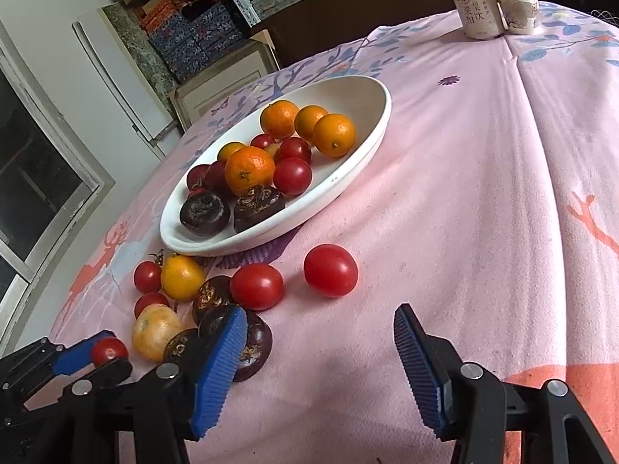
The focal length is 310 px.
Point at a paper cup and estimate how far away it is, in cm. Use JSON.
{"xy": [519, 21], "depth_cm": 29.0}
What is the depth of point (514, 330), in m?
0.11
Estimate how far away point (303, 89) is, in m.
0.36
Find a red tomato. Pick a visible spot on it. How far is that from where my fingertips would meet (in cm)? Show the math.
Where the fingertips would meet: pixel (324, 317), depth ≈ 12.9 cm
Red tomato: pixel (329, 267), depth ≈ 16.3 cm
Ahead = object depth − fingertip depth = 16.3 − 12.9 = 3.4 cm
Right of the fingertips ≈ 0.3 cm
Down from the fingertips ≈ -1.8 cm
Distance = √(ahead² + right² + down²) = √(3.4² + 0.3² + (-1.8)²) = 3.9 cm
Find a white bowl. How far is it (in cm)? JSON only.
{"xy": [359, 98], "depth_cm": 29.2}
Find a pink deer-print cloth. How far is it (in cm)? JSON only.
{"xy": [539, 196], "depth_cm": 14.7}
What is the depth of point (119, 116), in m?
1.22
